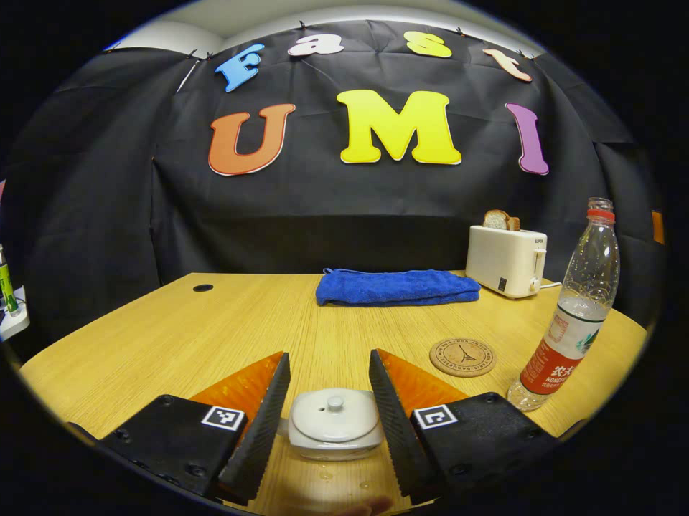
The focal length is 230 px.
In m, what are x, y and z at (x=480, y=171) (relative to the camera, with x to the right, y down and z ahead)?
(0.390, -0.278, 0.528)

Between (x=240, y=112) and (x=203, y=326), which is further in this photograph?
(x=240, y=112)

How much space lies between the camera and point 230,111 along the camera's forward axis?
1.888 feet

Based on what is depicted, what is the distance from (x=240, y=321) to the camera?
0.338 meters

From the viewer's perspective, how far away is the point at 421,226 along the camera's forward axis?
58.2cm

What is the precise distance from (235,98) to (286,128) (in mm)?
313

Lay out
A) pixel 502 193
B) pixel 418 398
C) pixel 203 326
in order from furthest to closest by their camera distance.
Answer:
pixel 502 193 → pixel 203 326 → pixel 418 398

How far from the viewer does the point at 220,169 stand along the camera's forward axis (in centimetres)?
59.0

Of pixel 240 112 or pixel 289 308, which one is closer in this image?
pixel 289 308

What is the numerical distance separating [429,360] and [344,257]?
418 millimetres

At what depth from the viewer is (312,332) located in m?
0.318

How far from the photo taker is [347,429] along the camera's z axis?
0.246ft

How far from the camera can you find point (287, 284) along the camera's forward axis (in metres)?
0.538

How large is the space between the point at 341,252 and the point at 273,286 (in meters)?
0.206

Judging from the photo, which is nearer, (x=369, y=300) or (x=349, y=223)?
(x=369, y=300)

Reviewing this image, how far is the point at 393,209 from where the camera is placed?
574 millimetres

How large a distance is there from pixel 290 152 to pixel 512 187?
2.203ft

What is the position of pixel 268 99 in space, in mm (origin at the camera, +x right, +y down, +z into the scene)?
(-248, -618, 570)

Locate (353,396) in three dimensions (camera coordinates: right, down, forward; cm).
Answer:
(0.6, 8.3, 10.0)

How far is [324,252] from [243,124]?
1.829 ft

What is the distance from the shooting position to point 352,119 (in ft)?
1.789

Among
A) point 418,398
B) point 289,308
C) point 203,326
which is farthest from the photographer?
point 289,308

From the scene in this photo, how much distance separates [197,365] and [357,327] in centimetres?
23.8
